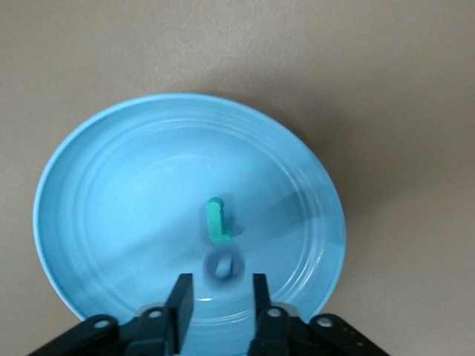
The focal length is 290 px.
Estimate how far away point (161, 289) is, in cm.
21.5
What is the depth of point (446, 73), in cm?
17.3
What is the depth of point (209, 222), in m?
0.19
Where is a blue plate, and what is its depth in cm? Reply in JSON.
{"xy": [96, 185], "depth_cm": 18.7}
